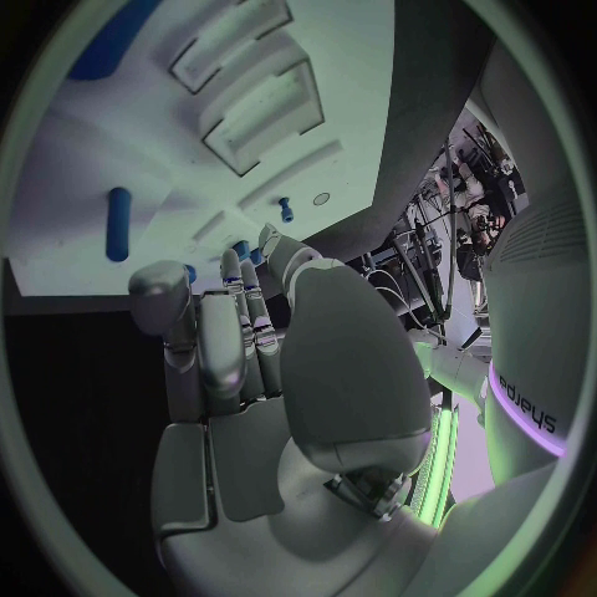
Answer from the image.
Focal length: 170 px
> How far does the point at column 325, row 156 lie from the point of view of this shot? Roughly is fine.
Maybe 131 mm.
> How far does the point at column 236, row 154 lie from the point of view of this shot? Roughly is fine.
Maybe 87 mm.
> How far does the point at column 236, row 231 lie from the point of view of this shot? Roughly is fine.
Maybe 194 mm.
